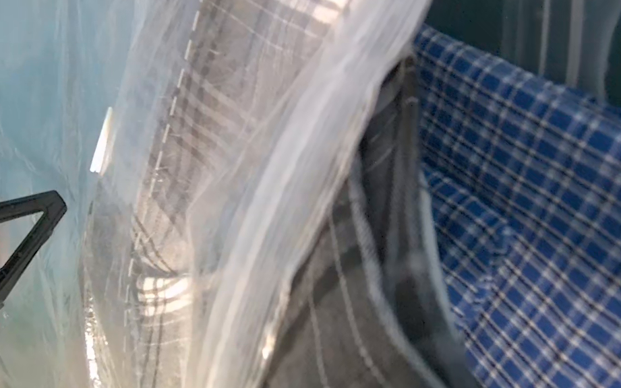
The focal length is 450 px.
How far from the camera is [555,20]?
0.125m

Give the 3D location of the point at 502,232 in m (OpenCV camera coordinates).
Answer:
(0.049, 0.009, 0.125)

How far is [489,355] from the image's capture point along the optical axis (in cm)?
12.6

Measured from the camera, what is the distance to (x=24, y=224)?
31.3 centimetres

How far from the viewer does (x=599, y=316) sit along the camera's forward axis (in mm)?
112

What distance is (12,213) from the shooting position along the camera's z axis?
28.5 centimetres

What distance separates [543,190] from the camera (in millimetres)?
120

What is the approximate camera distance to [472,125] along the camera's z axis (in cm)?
13.1

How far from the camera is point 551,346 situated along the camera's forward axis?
0.386ft

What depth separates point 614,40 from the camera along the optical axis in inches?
4.62
